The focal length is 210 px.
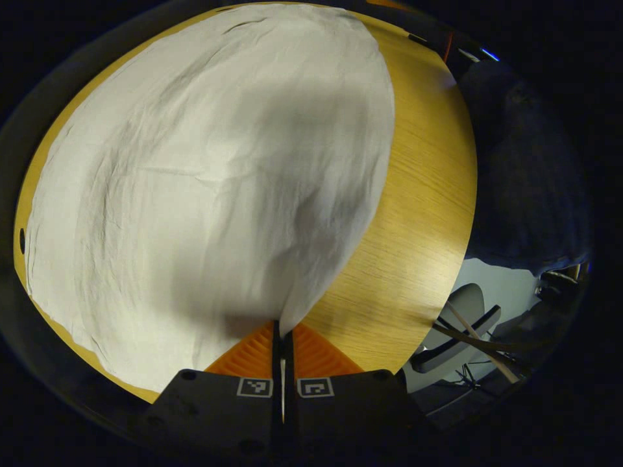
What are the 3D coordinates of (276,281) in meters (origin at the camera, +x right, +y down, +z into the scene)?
(-0.024, 0.039, 0.141)

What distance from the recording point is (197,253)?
0.436ft

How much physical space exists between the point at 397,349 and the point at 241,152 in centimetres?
24.0

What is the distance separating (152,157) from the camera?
119mm

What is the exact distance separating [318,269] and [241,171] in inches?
3.73

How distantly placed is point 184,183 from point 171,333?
0.489 feet

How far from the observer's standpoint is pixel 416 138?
0.493 feet

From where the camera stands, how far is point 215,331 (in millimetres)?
138

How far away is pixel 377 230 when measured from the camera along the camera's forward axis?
15.1 cm

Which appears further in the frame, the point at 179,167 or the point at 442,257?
the point at 442,257

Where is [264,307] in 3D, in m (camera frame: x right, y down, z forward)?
(-0.033, 0.062, 0.141)

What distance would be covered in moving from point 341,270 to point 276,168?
95 mm

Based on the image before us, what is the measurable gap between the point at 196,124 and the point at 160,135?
3.5 centimetres

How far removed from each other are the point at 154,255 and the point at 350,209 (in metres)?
0.155

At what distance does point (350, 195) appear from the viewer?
142mm

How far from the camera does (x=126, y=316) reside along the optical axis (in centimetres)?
12.5

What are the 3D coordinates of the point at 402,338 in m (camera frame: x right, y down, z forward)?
(0.091, 0.111, 0.163)

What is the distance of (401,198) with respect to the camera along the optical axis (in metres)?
0.152

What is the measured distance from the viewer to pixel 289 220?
0.139m
